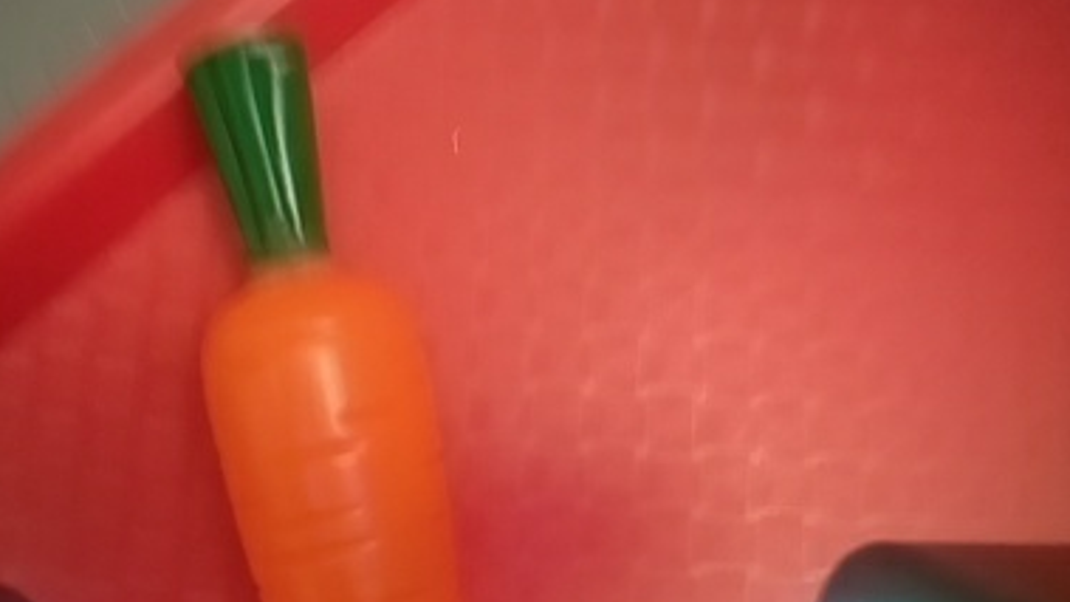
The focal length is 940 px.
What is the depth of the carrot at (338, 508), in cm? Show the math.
Real span ≈ 2.7 cm
Edges: (240, 532), (443, 484)
Span in pixels = √((443 − 240)² + (532 − 484)²) = 209 px
Depth = focal length × real span / span in pixels = 940 × 2.7 / 209 = 12.1 cm
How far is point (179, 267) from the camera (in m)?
0.137
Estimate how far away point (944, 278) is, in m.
0.135
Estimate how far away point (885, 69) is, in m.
0.139
